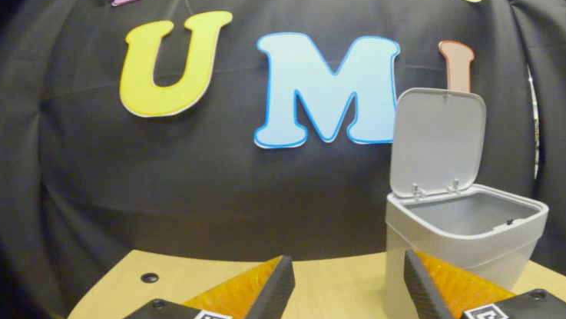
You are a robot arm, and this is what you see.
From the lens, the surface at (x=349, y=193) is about 62.6 cm away.
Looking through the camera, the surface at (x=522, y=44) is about 55.5 cm away.
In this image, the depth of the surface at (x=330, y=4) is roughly 56.2 cm.
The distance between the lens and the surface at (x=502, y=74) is 59.6 cm.
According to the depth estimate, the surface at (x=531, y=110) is 58.1 cm from the camera.
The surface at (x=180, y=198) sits 62.2 cm from the camera.
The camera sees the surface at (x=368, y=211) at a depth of 63.6 cm.
